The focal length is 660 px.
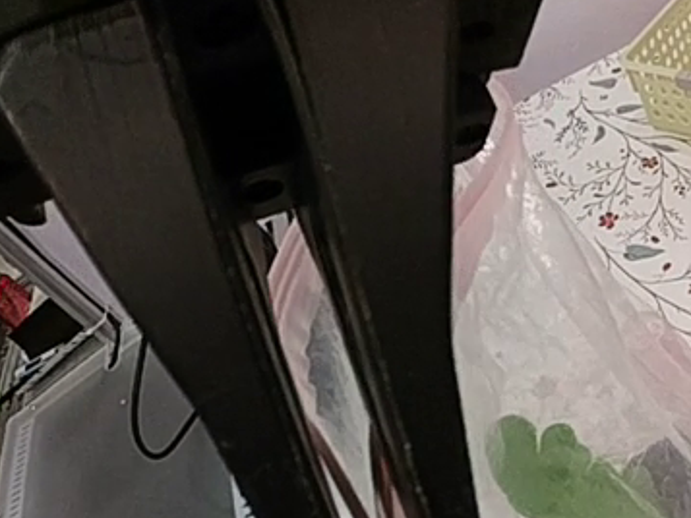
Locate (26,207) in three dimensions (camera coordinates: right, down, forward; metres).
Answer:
(-0.057, -0.010, 0.108)

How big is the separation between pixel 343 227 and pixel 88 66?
0.032 metres

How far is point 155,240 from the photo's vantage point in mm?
65

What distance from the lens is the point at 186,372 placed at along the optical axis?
0.066m

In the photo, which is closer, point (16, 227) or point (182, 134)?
point (182, 134)

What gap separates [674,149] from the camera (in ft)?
1.745

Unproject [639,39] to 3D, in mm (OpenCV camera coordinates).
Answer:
(256, -203, 528)

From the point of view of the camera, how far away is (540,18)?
0.704 m

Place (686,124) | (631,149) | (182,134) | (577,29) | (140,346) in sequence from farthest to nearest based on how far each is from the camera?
(140,346) → (577,29) → (631,149) → (686,124) → (182,134)

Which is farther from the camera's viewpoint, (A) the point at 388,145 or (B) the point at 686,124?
(B) the point at 686,124

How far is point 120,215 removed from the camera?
6.5 centimetres

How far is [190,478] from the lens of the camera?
58.2 centimetres

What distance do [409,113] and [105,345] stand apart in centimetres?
82.8

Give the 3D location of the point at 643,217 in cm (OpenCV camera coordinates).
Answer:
(24.2, -3.8, 50.2)

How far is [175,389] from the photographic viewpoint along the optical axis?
0.682 m

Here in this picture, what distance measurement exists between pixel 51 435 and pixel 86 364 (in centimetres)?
10.6

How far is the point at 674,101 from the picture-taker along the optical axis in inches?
19.99

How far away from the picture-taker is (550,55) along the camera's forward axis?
733 millimetres

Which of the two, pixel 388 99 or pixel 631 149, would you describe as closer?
pixel 388 99

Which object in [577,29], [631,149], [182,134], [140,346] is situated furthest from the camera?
[140,346]

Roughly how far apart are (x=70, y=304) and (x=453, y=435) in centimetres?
80.6

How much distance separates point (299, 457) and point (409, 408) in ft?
0.042

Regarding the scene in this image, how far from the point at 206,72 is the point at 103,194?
2.6 cm
